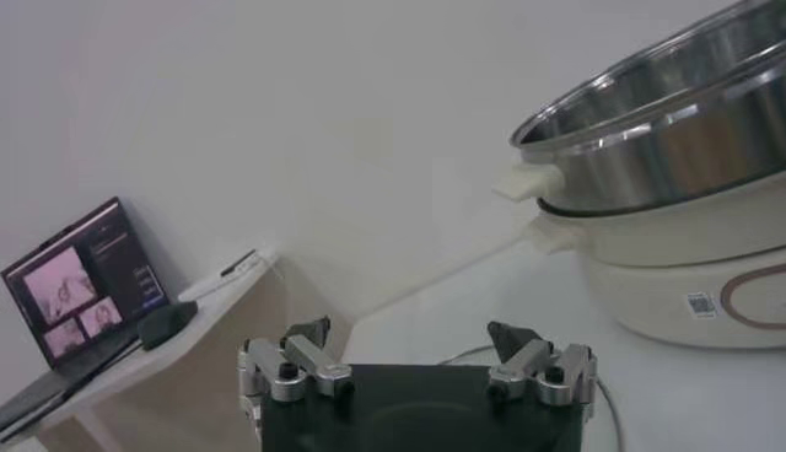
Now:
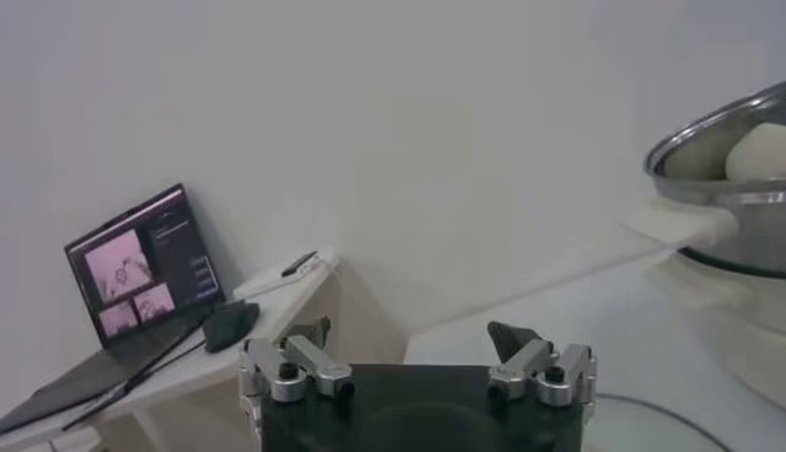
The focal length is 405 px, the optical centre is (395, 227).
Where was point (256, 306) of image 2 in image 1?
[193, 304]
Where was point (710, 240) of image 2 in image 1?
[544, 190]
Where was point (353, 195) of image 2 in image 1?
[285, 193]
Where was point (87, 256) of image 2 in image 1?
[26, 278]
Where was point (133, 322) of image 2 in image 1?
[80, 339]
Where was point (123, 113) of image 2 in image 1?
[50, 132]
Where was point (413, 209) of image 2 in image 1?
[342, 201]
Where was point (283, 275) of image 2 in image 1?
[222, 275]
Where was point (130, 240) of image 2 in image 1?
[70, 258]
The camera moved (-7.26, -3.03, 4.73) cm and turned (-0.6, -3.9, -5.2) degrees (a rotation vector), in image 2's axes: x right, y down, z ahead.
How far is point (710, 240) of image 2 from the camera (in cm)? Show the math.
Same point in image 1: (544, 190)
Lens distortion: small
With the camera's turn undone = (544, 190) rotated by (0.6, 3.9, 5.2) degrees = (579, 200)
Parallax in x = 579 - 710 = -131 px
Pixels from centre = 579 - 395 = 184 px
Depth = (focal length · move right - pixels from centre · move ahead) / parallax = (405 · (-7.26) - 184 · 4.73) / (-131) = (-2940.3 - 870.32) / (-131) = -3810.62 / (-131) = 29.1 cm
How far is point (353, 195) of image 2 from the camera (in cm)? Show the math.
Same point in image 1: (285, 193)
Lens distortion: small
With the camera's turn undone = (285, 193) rotated by (0.6, 3.9, 5.2) degrees = (318, 181)
Parallax in x = 318 - 353 = -35 px
Pixels from centre = 318 - 395 = -77 px
Depth = (focal length · move right - pixels from centre · move ahead) / parallax = (405 · (-7.26) - (-77) · 4.73) / (-35) = (-2940.3 - (-364.21)) / (-35) = -2576.09 / (-35) = 73.6 cm
